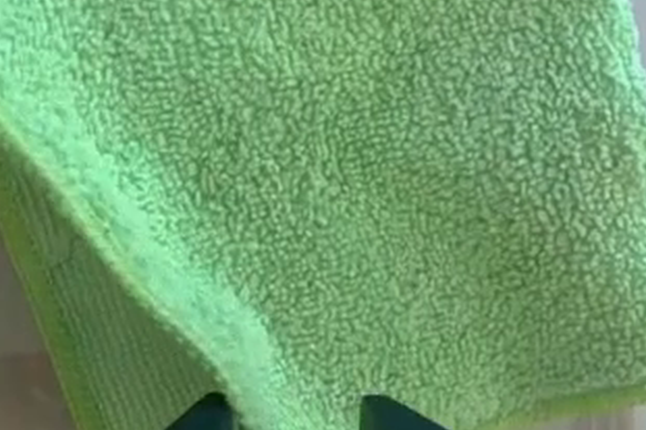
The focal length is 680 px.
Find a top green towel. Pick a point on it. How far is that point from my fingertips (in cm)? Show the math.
Where the fingertips would meet: pixel (314, 422), depth ≈ 10.9 cm
Top green towel: pixel (310, 133), depth ≈ 14.1 cm
Forward = object depth - fingertip depth = 14.1 - 10.9 = 3.2 cm
Right of the fingertips ≈ 0.2 cm
Down from the fingertips ≈ -5.5 cm
Straight-line distance = sqrt(forward^2 + right^2 + down^2) = sqrt(3.2^2 + 0.2^2 + (-5.5)^2) = 6.4 cm
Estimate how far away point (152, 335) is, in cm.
12.8
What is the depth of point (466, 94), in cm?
14.2
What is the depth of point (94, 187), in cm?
13.1
